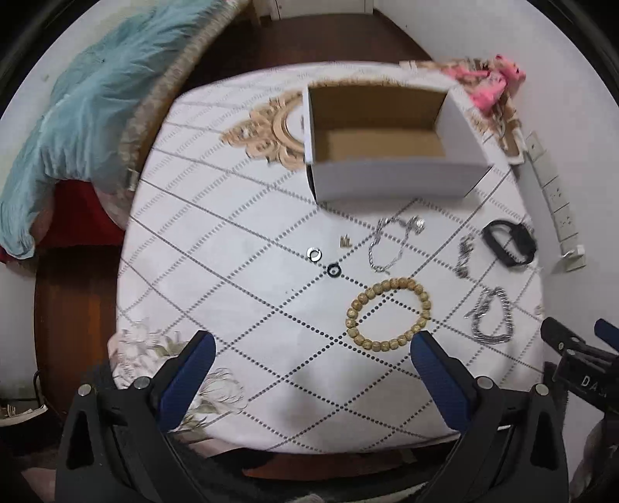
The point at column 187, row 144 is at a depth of 29.6 cm.
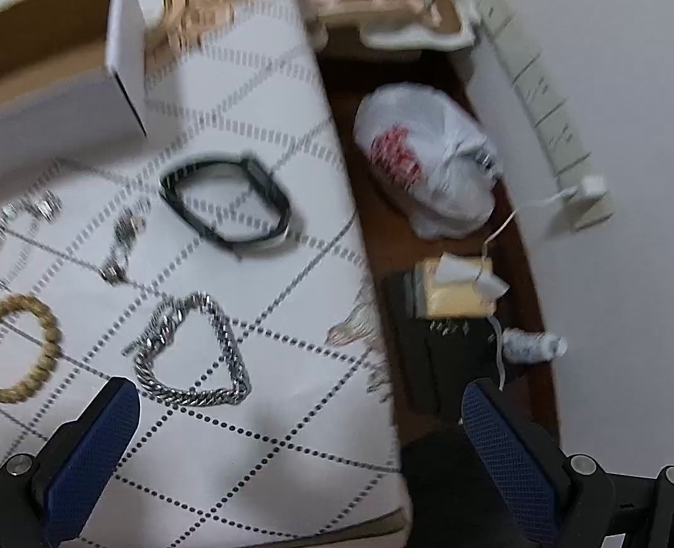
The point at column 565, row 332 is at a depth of 59.4 cm.
